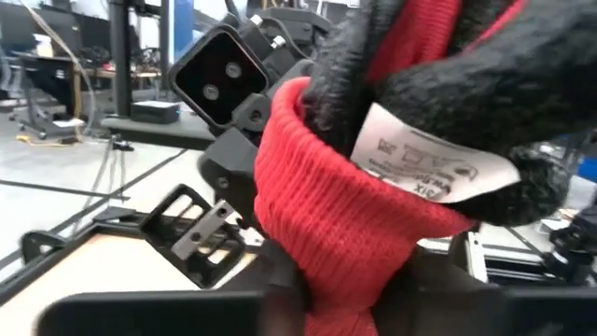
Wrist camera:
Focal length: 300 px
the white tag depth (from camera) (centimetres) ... 7
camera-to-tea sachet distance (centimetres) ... Not visible
